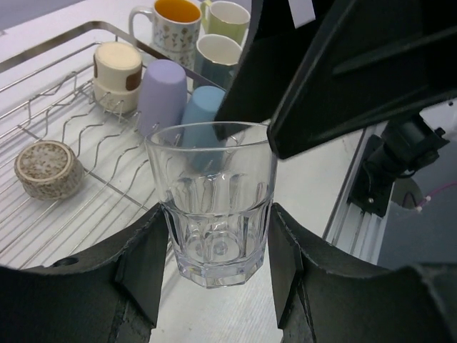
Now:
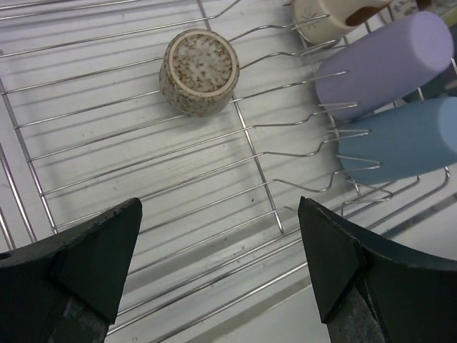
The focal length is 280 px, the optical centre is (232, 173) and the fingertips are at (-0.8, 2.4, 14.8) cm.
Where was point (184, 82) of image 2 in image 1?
[37, 177]
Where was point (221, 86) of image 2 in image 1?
[64, 165]
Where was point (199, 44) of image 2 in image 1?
[36, 152]
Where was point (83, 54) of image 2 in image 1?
out of view
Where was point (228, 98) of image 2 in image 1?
[80, 172]
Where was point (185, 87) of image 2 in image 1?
[39, 180]
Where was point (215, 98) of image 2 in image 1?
[64, 174]
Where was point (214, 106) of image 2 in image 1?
[71, 181]
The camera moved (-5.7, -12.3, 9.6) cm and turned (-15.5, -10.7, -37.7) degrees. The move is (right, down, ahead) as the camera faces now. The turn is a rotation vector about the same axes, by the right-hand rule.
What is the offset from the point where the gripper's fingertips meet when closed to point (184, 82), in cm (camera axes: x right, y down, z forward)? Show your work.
In image 1: (37, 177)
Lens distortion: small
Corrected for the turn = (37, 177) rotated by (15.5, 10.7, 37.7) degrees = (151, 4)
Shift in y = 4 - 82 = -78 px
Pixels from centre = 4 - 173 = -169 px
Depth = (focal length · move down - pixels from centre · move ahead) / shift = (280 · (-12.3) - (-169) · 9.6) / (-78) = (-3444 - (-1622.4)) / (-78) = -1821.6 / (-78) = 23.4 cm
Right of the camera = (x - centre x) · depth / focal length = (184 - 232) · 23.4 / 280 = -4.0 cm
Down from the camera = (y - centre y) · depth / focal length = (82 - 173) · 23.4 / 280 = -7.6 cm
From the fingertips = (right, down, depth) - fingertips = (-4.0, -7.6, 23.4) - (-0.8, 2.4, 14.8) = (-3.2, -10.0, 8.6) cm
Would closing now pinch that exact spot? no
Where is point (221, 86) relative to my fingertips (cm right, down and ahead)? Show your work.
In image 1: (64, 165)
Lens distortion: small
Corrected for the turn = (64, 165) rotated by (15.5, 10.7, 37.7) degrees = (177, 8)
Shift in y = 8 - 86 = -78 px
Pixels from centre = 8 - 173 = -165 px
Depth = (focal length · move down - pixels from centre · move ahead) / shift = (280 · (-12.3) - (-165) · 9.6) / (-78) = (-3444 - (-1584)) / (-78) = -1860 / (-78) = 23.8 cm
Right of the camera = (x - centre x) · depth / focal length = (221 - 232) · 23.8 / 280 = -0.9 cm
Down from the camera = (y - centre y) · depth / focal length = (86 - 173) · 23.8 / 280 = -7.4 cm
From the fingertips = (right, down, depth) - fingertips = (-0.9, -7.4, 23.8) - (-0.8, 2.4, 14.8) = (-0.1, -9.8, 9.0) cm
Would closing now pinch that exact spot? no
